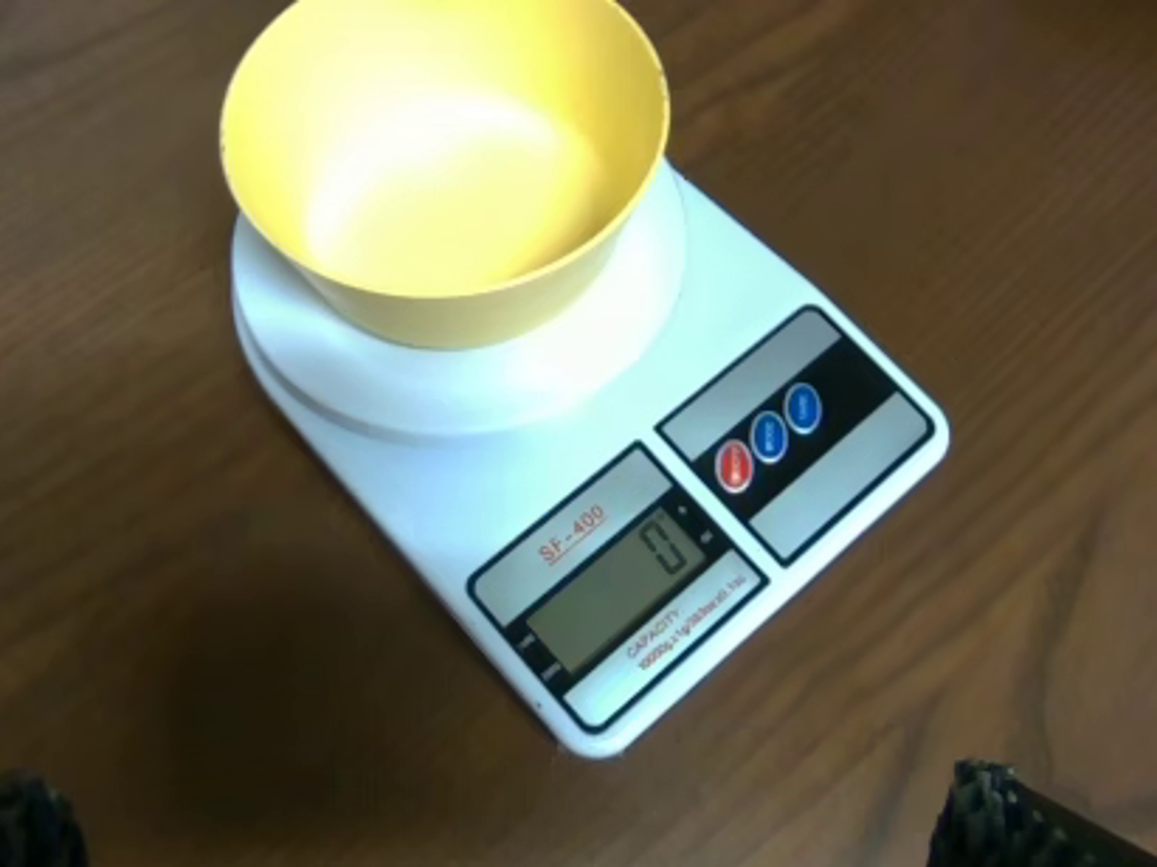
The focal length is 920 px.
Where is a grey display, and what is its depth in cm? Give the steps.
Position in the image: (651, 561)
Opposite edges: (550, 647), (682, 533)
Size in pixels = sqrt((682 - 550)^2 + (647 - 533)^2) = 174 px
Actual size: about 5.0 cm
Depth = focal length * actual size / size in pixels = 920 * 5.0 / 174 = 26.4 cm
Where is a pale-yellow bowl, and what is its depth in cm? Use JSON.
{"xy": [443, 125], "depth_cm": 29.0}
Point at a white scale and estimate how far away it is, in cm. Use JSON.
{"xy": [620, 468], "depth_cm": 26.7}
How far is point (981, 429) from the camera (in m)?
0.29
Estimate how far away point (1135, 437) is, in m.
0.29
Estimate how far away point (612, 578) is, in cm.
25.7
